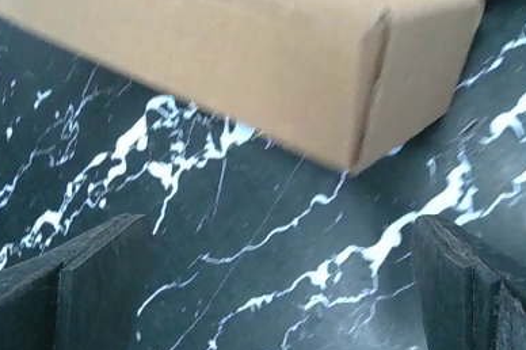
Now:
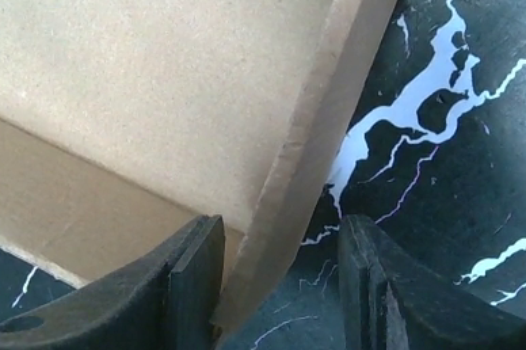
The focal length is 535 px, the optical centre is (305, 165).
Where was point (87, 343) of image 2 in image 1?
on the gripper
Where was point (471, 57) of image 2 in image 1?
[472, 188]
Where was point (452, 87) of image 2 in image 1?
[458, 206]
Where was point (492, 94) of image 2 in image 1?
[483, 213]
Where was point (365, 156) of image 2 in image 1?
[397, 244]
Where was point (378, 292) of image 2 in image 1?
on the gripper
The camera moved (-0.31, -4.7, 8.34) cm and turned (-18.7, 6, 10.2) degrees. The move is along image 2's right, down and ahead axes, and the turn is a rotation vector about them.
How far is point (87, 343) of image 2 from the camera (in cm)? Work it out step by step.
Match in image 1: it moves with the camera, so can't triangulate
Estimated depth ≈ 6.3 cm
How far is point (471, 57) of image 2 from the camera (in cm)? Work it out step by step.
Match in image 1: (472, 188)
Lens distortion: small
Without the rotation = (472, 188) rotated by (18.7, -6, -10.2) degrees = (404, -15)
Shift in y = -15 - 57 = -72 px
Pixels from centre = -15 - 165 = -180 px
Depth = (focal length × move down - pixels from centre × move ahead) / shift = (535 × (-4.7) - (-180) × 8.34) / (-72) = (-2514.5 - (-1501.2)) / (-72) = -1013.3 / (-72) = 14.1 cm
